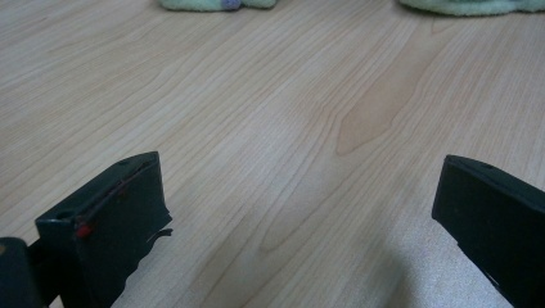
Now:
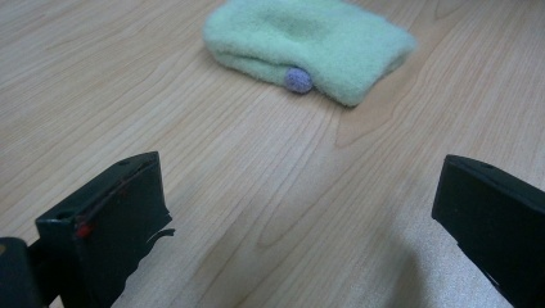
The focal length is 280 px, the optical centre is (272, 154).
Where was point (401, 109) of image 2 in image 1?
[400, 119]
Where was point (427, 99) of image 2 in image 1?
[424, 110]
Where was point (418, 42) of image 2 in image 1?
[415, 55]
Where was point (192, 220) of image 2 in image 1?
[194, 223]
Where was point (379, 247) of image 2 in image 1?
[379, 252]
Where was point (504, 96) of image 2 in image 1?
[497, 109]
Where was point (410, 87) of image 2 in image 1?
[408, 98]
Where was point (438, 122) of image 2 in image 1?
[435, 132]
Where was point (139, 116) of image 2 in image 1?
[142, 119]
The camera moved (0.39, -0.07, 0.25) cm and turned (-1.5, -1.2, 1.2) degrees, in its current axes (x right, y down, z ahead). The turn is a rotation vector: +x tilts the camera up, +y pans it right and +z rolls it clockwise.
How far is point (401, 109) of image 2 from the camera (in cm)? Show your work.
Same point in image 1: (400, 119)
Lens distortion: small
With the camera's turn undone = (400, 119) rotated by (1.5, 1.2, -1.2) degrees = (407, 108)
Parallax in x = 407 − 401 = 6 px, too small to triangulate
Depth by eye ≈ 14.3 cm
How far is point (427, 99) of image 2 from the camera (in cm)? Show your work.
Same point in image 1: (424, 110)
Lens distortion: small
With the camera's turn undone = (424, 110) rotated by (1.5, 1.2, -1.2) degrees = (431, 99)
Parallax in x = 431 − 427 = 4 px, too small to triangulate
Depth by eye ≈ 14.6 cm
